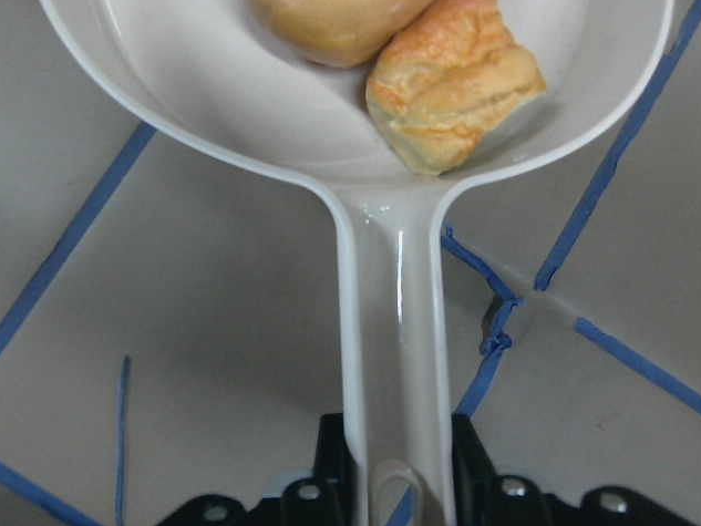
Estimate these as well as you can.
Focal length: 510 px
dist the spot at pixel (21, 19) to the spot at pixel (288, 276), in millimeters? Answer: ~244 mm
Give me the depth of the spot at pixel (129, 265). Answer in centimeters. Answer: About 33.0 cm from the camera.
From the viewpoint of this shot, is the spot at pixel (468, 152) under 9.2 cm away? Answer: no
